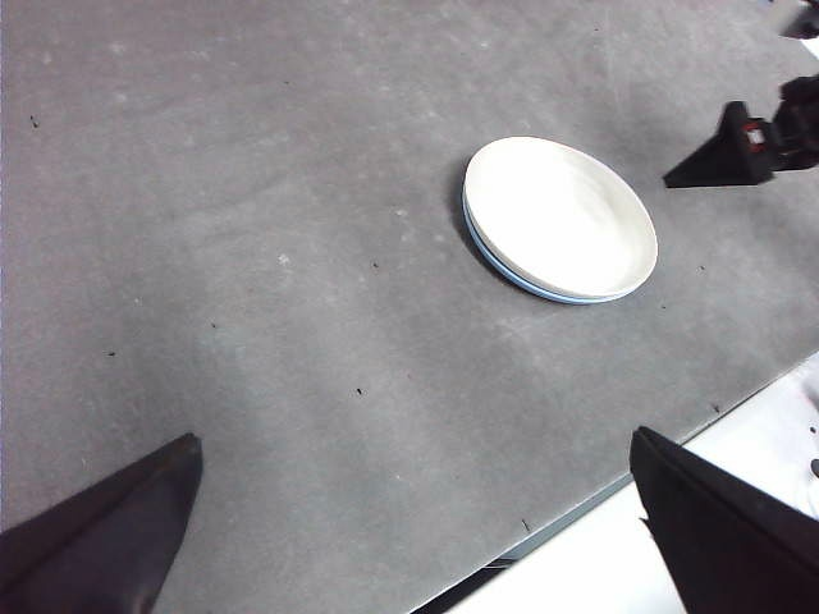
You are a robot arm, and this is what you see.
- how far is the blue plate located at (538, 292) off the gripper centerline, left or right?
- Right: 0.106 m
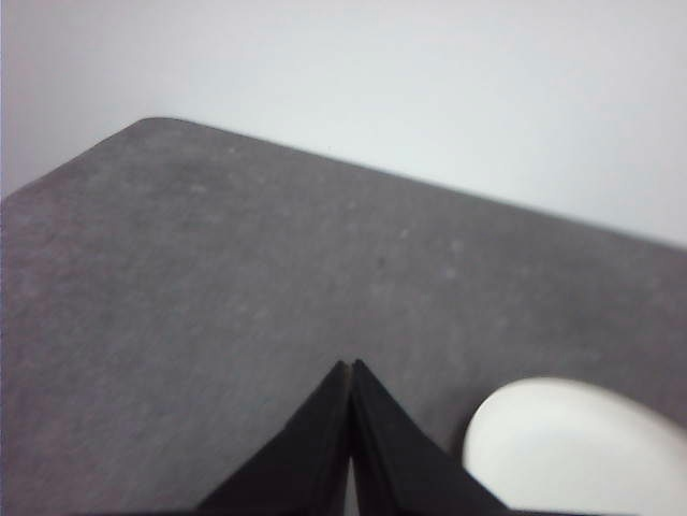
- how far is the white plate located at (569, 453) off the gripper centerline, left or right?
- Right: 0.148 m
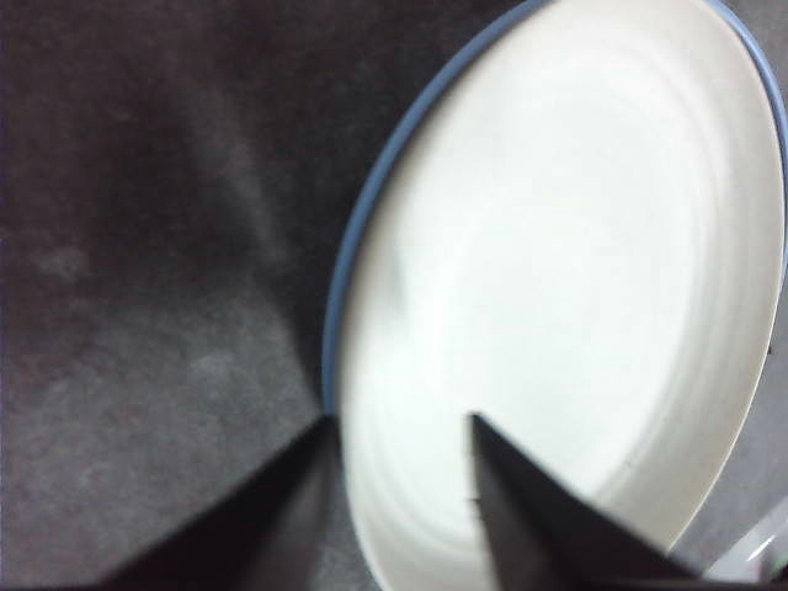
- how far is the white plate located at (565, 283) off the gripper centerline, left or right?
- Right: 0.052 m
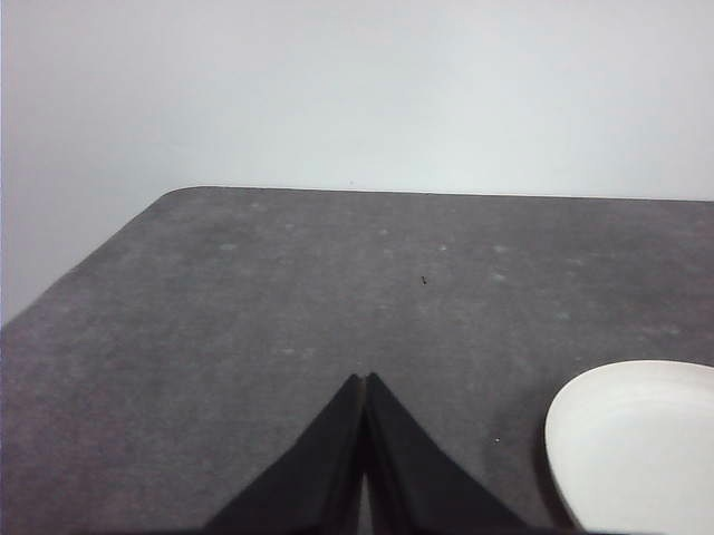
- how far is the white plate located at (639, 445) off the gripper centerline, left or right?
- Right: 0.163 m
